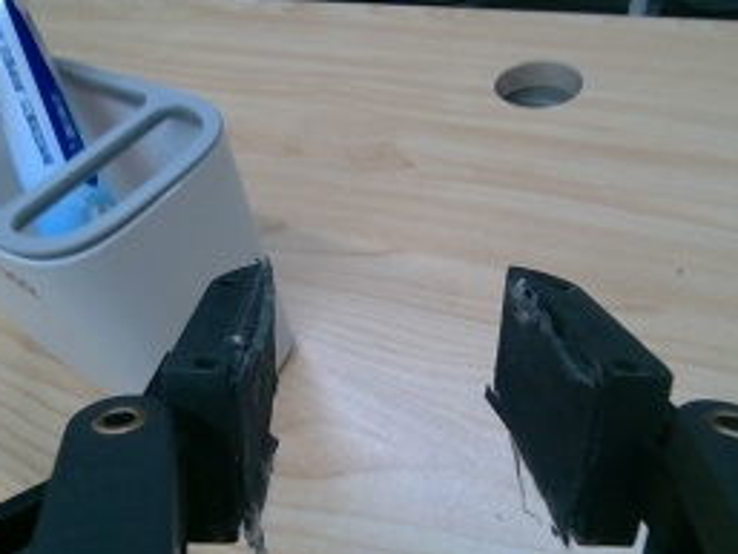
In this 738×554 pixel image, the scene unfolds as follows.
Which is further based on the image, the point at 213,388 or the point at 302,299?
the point at 302,299

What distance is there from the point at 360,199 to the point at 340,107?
90 mm

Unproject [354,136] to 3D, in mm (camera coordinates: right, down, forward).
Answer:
(-9, -82, 368)

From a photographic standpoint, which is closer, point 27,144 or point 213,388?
point 213,388

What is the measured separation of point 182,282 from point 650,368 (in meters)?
0.147

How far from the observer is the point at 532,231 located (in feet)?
0.973

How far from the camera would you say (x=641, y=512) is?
0.078 metres

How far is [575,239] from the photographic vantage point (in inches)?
11.38

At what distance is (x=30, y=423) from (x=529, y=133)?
11.32 inches

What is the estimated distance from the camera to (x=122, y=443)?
0.066 metres

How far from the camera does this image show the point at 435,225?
30.9 centimetres

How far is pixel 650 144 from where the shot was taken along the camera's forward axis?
1.068ft

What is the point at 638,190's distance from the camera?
30.4 centimetres

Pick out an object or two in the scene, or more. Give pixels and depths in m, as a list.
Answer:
- tube [18, 87]: 0.197 m
- holder [116, 259]: 0.166 m

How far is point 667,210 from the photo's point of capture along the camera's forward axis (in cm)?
29.3

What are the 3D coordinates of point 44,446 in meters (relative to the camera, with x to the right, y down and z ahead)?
(-0.137, 0.072, 0.253)

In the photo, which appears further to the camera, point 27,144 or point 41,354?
point 41,354

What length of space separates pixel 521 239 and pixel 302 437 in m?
0.136
